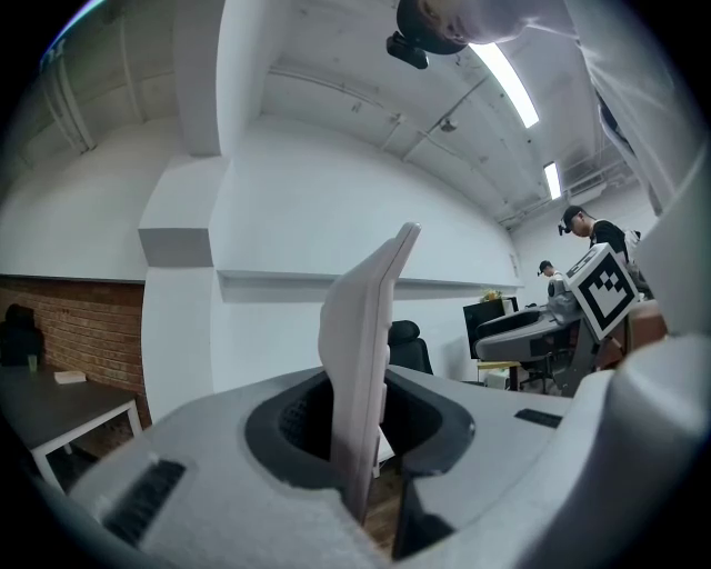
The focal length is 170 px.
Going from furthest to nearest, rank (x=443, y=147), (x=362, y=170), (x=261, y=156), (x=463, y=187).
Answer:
(x=463, y=187), (x=443, y=147), (x=362, y=170), (x=261, y=156)

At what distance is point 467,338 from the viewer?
1726 mm

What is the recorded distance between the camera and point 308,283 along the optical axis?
1125 mm

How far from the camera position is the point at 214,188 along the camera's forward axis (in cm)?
67.1

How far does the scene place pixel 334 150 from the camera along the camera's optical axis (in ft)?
4.732

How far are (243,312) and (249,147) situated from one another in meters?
1.318

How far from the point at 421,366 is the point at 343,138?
2.431m

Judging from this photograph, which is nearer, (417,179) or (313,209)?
(313,209)

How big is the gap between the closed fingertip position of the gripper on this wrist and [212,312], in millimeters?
940

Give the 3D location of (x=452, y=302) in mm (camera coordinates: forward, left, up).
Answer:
(1771, -1111, -237)

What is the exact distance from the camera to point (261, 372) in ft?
2.753

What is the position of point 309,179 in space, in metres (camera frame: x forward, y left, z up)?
(1.182, 0.368, 0.814)

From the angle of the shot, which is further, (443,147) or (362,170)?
(443,147)

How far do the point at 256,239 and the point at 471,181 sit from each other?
3418 mm

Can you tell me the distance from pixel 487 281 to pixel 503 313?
1.238 m

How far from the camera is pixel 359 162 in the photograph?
5.037 ft

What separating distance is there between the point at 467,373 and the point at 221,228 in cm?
257.3

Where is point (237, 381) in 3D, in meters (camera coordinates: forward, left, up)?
(0.760, 0.680, -0.570)

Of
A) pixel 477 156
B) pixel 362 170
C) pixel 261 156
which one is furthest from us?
pixel 477 156

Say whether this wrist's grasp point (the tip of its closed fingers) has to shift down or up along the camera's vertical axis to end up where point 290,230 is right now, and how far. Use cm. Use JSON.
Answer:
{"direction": "up", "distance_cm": 38.0}

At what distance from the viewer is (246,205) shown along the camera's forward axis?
2.962 feet

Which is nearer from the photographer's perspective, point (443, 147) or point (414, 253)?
point (414, 253)

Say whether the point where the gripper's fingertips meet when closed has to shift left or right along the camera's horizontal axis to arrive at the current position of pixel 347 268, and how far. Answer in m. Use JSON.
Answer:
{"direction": "left", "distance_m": 0.067}

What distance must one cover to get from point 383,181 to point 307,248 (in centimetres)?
119.3

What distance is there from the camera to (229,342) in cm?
80.8

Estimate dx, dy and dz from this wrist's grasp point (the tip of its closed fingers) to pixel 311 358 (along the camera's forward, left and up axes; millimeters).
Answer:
(882, 289, -429)

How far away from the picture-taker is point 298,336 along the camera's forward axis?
0.999 m
